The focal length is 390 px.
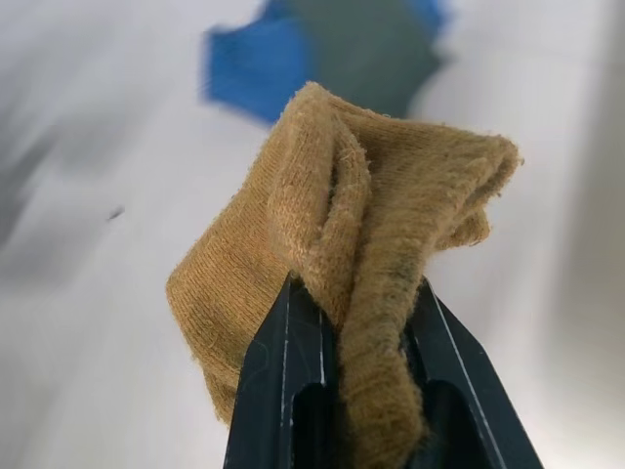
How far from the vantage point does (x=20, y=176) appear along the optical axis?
30.3 cm

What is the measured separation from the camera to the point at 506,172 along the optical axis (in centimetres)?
8.2

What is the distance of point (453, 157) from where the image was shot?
3.07 inches

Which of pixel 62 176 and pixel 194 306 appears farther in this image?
pixel 62 176

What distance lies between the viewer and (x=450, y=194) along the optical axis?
0.07 meters

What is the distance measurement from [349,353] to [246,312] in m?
0.05

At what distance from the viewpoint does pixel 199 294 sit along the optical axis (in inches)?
4.35

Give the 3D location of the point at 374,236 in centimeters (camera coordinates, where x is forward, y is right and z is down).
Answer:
(7.1, 1.2, 0.0)

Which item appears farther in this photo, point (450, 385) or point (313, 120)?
point (313, 120)

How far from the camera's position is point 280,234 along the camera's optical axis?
0.08m

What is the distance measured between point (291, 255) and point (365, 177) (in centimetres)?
2.4

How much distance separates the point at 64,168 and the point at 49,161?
18 millimetres

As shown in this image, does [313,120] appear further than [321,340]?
Yes

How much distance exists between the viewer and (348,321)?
0.212ft

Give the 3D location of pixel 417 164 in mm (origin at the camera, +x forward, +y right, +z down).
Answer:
(83, 24, -15)

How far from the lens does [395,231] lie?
2.72 inches

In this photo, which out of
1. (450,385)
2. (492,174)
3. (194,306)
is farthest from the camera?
(194,306)

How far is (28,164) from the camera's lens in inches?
12.05

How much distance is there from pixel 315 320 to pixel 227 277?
0.05 meters

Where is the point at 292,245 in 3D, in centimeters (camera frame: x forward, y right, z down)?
(7.4, -0.3, 0.2)

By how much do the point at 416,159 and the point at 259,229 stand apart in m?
0.05

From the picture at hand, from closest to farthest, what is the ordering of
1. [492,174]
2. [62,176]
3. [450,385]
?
[450,385]
[492,174]
[62,176]
